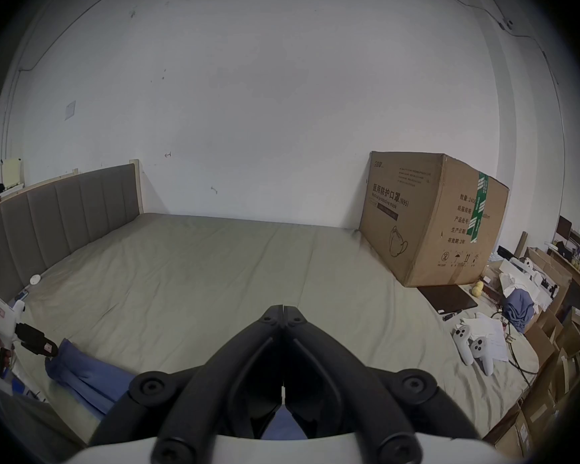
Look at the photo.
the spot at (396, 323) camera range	450mm
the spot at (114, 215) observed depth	796mm
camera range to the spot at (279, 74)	830mm
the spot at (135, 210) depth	1011mm
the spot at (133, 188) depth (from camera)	957mm
